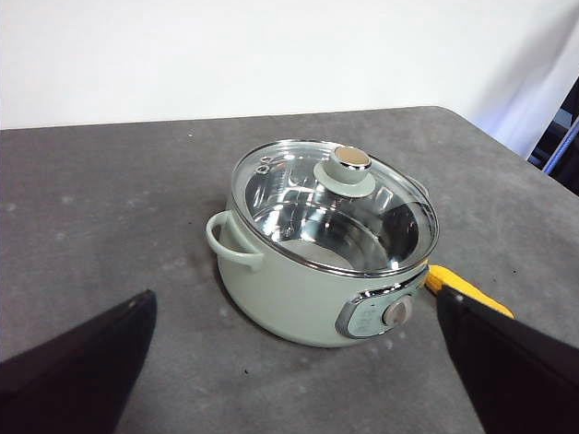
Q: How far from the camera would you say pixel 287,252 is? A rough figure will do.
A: 0.39 m.
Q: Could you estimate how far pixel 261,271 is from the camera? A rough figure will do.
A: 0.41 m.
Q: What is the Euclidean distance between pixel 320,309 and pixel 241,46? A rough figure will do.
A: 0.56 m.
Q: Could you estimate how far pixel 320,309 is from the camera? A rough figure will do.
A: 0.41 m.
